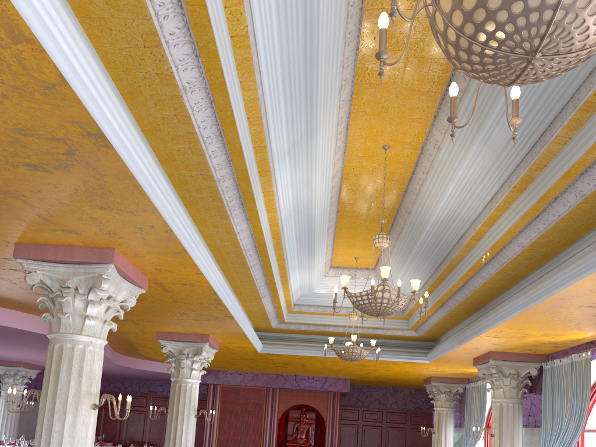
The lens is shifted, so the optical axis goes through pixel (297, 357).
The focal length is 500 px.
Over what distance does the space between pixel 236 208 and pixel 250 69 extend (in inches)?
72.2

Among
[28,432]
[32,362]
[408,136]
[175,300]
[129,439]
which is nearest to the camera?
[408,136]

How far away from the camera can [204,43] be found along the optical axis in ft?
10.2

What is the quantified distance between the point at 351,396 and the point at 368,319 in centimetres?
774

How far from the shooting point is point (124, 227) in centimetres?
450

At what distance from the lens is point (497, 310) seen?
7151 millimetres

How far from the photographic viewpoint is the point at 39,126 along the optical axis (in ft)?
9.74

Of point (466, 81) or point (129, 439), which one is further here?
point (129, 439)

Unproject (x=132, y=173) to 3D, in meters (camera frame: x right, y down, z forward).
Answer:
(-1.15, -1.29, 3.48)

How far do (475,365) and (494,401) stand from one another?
923mm

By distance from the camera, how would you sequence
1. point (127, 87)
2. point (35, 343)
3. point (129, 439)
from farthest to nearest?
1. point (129, 439)
2. point (35, 343)
3. point (127, 87)

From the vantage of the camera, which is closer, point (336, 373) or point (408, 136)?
point (408, 136)

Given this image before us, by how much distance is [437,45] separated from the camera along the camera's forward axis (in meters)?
4.36

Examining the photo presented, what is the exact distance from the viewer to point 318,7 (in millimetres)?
3458

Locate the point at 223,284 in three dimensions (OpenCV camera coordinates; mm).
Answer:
(-976, -955, 6506)

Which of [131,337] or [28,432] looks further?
[28,432]

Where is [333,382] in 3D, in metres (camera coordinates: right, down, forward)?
(1.16, 0.83, 16.38)

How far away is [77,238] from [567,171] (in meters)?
4.53

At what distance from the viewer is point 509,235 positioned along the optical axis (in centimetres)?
572

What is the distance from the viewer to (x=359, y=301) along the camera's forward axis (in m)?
5.54

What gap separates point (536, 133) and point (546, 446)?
20.6ft

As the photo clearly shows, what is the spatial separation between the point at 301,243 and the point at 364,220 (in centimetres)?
111

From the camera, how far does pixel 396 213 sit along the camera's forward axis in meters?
7.69
